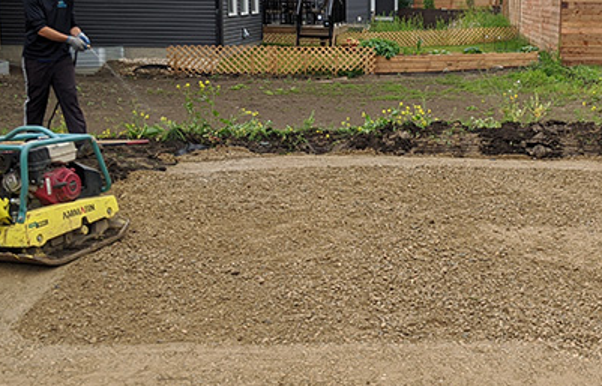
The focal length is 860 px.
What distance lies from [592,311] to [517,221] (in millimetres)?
1806

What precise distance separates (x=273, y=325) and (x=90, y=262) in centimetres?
166

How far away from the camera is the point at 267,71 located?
1926cm

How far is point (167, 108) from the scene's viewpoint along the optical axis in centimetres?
1370

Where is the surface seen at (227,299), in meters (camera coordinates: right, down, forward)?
(-0.45, 0.65, 5.39)

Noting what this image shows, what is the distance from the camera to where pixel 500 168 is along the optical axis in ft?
28.4

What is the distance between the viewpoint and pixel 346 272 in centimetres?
570

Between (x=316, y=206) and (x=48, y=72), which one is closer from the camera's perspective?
(x=316, y=206)

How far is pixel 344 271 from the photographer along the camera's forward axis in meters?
5.73

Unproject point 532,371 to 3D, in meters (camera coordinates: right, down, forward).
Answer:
(1.17, 0.91, 4.34)

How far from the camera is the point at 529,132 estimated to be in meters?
10.1

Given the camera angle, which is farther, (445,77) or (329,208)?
(445,77)

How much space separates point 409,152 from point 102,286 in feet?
15.8

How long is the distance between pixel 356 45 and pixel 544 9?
6013 mm

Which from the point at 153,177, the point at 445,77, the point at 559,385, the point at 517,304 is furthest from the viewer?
the point at 445,77

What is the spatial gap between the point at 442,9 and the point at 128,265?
144 feet

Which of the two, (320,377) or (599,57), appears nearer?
(320,377)

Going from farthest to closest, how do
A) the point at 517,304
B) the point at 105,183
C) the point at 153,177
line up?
1. the point at 153,177
2. the point at 105,183
3. the point at 517,304

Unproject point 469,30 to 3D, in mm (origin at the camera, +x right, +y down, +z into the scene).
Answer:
(5807, -5606, 29346)

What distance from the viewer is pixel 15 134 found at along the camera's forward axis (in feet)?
21.6

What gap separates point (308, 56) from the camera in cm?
1932

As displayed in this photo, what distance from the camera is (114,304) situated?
213 inches

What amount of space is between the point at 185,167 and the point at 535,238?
3899mm
